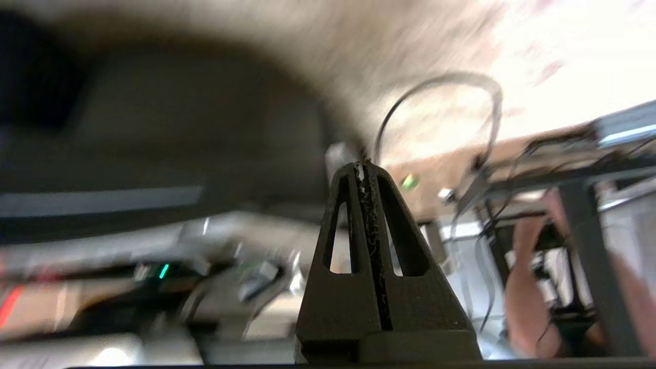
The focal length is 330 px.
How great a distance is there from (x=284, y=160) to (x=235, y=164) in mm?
60

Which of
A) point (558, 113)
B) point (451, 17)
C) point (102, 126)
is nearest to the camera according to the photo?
point (102, 126)

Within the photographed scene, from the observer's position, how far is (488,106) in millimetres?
536

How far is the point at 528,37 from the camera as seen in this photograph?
0.389m

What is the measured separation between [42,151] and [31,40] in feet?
0.550

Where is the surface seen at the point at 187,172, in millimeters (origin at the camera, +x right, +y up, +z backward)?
(-109, 11, -250)

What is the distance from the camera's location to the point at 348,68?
40.9 centimetres

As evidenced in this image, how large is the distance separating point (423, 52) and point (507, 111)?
26.2 centimetres

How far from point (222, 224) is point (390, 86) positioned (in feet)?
1.003

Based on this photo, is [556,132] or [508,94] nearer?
[508,94]

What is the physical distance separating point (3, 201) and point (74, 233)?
41mm

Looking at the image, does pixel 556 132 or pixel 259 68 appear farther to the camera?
pixel 556 132

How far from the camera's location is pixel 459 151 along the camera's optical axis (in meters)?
0.709

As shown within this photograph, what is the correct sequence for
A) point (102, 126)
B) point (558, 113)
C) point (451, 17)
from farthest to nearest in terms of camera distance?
point (558, 113)
point (451, 17)
point (102, 126)

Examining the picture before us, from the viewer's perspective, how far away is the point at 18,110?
0.276 meters

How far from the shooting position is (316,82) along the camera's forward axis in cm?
42.9

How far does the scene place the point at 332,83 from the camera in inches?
17.01

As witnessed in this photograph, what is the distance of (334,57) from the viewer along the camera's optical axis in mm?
388

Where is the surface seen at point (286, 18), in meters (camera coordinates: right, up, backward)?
(-0.043, 0.166, -0.322)

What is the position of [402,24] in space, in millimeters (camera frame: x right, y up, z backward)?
(76, 172, -348)

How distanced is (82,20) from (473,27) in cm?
39.1

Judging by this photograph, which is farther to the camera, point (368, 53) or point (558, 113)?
point (558, 113)

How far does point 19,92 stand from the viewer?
281 mm
